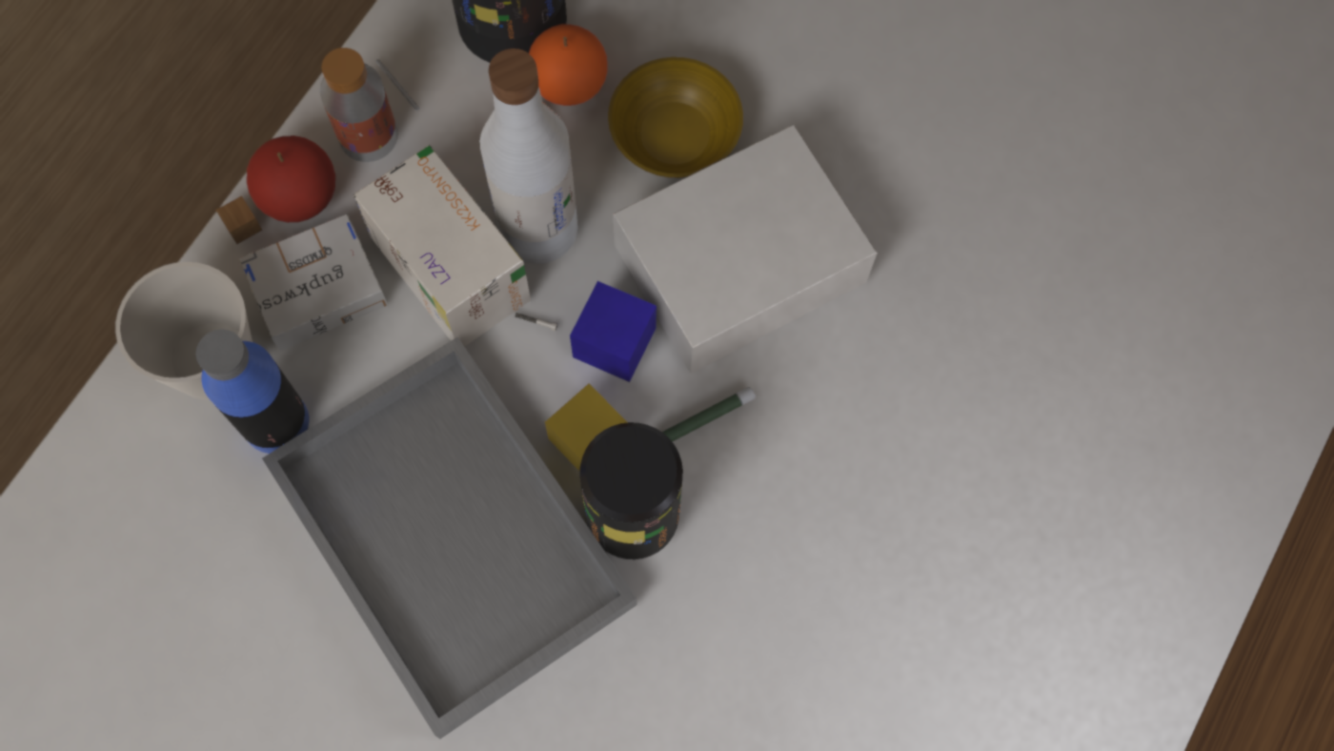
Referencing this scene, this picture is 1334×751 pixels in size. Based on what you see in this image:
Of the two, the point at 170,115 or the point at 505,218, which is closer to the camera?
the point at 505,218

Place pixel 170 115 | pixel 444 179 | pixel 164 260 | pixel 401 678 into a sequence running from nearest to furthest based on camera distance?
pixel 401 678, pixel 444 179, pixel 170 115, pixel 164 260

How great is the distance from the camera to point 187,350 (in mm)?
1093

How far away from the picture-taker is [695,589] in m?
1.044

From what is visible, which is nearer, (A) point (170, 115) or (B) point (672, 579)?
(B) point (672, 579)

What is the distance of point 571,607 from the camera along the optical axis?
3.398 feet

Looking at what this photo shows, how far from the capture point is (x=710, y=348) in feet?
3.493

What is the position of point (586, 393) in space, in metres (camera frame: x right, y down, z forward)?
(-0.057, 0.012, 1.046)

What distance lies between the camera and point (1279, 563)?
1.035 metres

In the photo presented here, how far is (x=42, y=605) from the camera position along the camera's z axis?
1034mm

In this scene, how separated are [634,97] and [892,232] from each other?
22.5 centimetres

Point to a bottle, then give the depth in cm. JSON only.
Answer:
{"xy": [528, 163], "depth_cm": 98.0}

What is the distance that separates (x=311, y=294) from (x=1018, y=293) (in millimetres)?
525

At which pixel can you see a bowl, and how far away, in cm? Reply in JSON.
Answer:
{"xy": [675, 116], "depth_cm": 116.1}

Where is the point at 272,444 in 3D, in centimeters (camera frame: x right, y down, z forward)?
(-27.9, 4.9, 105.1)

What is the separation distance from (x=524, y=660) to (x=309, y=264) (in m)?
0.332

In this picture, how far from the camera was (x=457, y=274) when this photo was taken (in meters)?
1.038

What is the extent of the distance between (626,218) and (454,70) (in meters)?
0.215

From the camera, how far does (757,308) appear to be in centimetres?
105.3
